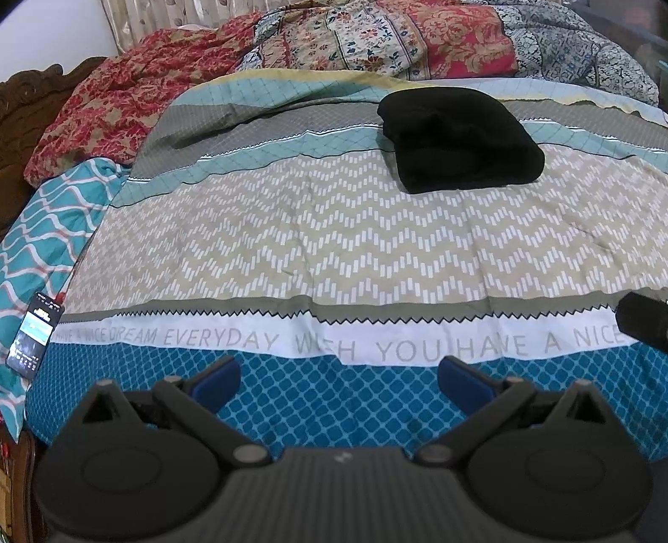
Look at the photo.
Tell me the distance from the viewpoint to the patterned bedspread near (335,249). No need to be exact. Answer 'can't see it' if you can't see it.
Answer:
13 inches.
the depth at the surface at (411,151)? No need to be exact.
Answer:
14 inches.
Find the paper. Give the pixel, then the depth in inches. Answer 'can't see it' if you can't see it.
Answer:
can't see it
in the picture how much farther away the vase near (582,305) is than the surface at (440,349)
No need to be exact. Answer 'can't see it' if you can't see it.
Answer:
can't see it
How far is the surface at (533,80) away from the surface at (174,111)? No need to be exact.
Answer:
33 inches.
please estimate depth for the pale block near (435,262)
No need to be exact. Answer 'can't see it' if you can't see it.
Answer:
can't see it
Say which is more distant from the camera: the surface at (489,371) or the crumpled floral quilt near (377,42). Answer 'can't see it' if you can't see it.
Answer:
The crumpled floral quilt near (377,42).
